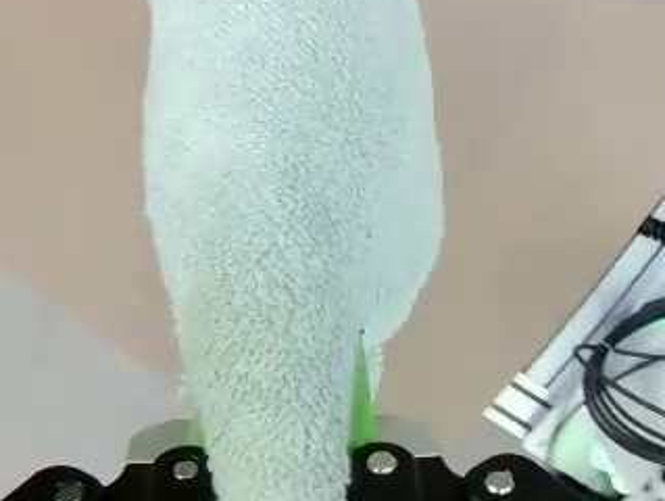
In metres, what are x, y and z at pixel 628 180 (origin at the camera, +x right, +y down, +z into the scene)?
(0.209, -0.045, 0.503)

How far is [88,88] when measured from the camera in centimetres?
50.4

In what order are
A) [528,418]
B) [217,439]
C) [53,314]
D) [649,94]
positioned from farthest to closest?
[53,314], [528,418], [649,94], [217,439]

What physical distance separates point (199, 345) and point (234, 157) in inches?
1.33

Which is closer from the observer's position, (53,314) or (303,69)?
(303,69)

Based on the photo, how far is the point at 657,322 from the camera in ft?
2.197

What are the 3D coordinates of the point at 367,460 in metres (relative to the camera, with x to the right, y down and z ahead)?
(0.006, 0.034, 0.118)

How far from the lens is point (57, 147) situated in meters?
0.520

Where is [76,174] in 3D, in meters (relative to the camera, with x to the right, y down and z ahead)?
(-0.186, -0.054, 0.526)

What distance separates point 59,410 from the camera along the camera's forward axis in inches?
63.03

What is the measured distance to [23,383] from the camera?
1.585 metres

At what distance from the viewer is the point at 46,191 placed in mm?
531

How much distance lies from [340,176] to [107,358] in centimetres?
150.6

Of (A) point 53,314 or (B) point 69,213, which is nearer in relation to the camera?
(B) point 69,213

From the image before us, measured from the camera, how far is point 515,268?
52.9 cm

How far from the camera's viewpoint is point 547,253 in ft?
1.717

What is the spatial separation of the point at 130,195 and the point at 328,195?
41.8 centimetres

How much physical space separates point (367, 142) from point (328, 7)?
0.094 ft

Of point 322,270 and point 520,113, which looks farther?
point 520,113

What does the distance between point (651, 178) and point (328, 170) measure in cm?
42.9

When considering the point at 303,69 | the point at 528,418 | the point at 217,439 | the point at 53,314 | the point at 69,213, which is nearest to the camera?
the point at 217,439

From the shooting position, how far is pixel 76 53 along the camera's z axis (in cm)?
49.6

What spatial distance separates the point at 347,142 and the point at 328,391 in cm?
4.8
